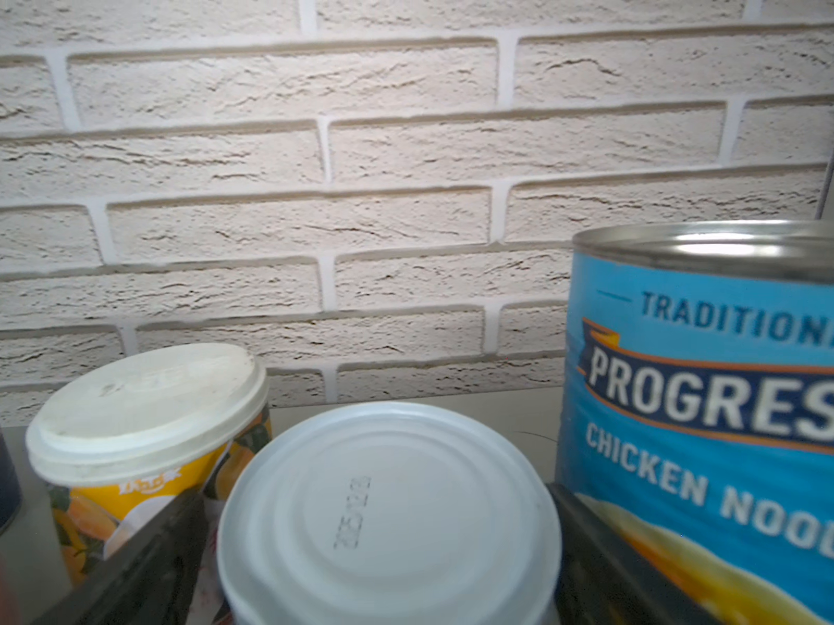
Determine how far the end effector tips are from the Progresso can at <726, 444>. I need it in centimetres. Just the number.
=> 7.8
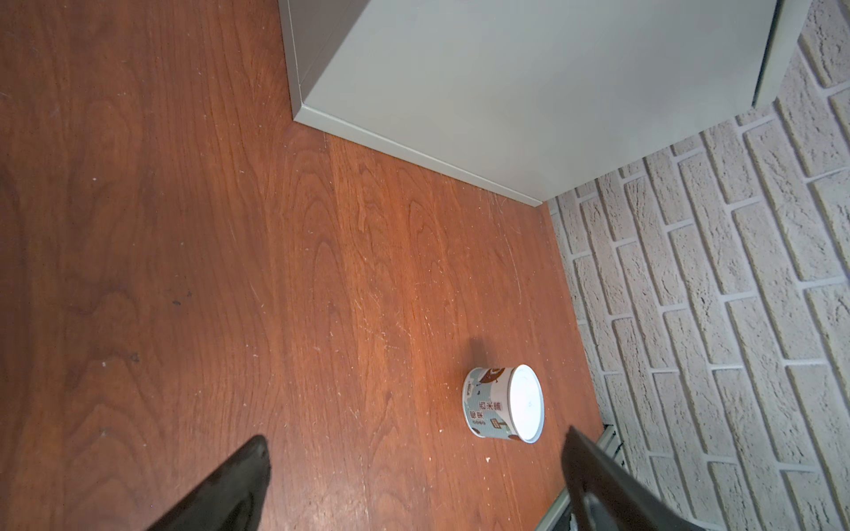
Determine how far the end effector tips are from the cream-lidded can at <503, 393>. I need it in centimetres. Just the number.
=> 24.6
